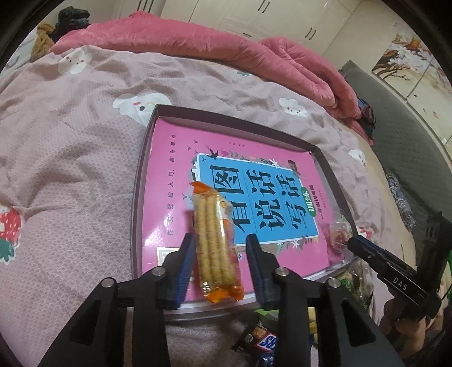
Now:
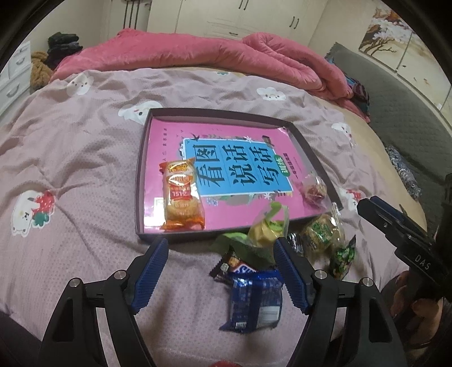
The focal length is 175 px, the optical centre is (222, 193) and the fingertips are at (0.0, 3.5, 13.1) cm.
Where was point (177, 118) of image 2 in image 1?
[190, 123]
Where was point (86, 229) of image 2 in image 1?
[57, 284]
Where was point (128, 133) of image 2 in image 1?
[122, 136]
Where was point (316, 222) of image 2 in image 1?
[343, 278]
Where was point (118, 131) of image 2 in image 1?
[109, 131]
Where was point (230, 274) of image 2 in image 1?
[255, 348]
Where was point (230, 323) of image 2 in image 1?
out of view
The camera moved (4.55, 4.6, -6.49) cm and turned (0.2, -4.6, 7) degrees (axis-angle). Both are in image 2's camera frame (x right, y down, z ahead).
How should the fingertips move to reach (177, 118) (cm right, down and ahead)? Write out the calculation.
Same point in image 1: (190, 123)
Lens distortion: too large to triangulate
Depth: about 29.0 cm
Right of the camera: about -8.2 cm
Down from the camera: about -13.6 cm
From the fingertips = (right, down, depth) - fingertips = (-8.2, -13.6, 29.0) - (0.0, 3.5, 13.1) = (-8.2, -17.1, 15.9) cm
Would closing now pinch that exact spot? no
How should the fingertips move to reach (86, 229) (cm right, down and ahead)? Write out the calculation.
Same point in image 1: (57, 284)
Lens distortion: too large to triangulate
Depth: about 14.3 cm
Right of the camera: about -14.7 cm
Down from the camera: about 3.9 cm
From the fingertips = (right, down, depth) - fingertips = (-14.7, 3.9, 14.3) - (0.0, 3.5, 13.1) = (-14.7, 0.4, 1.2) cm
Would closing now pinch that exact spot? no
